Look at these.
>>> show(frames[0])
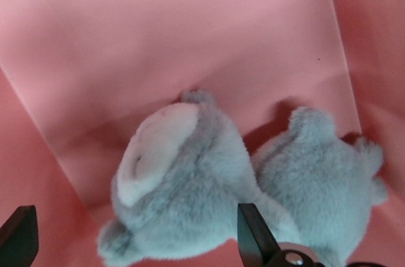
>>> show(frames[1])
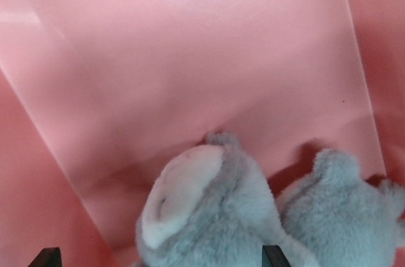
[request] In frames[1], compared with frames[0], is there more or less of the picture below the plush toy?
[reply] less
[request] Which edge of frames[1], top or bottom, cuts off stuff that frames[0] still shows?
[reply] bottom
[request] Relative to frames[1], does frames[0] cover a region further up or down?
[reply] down
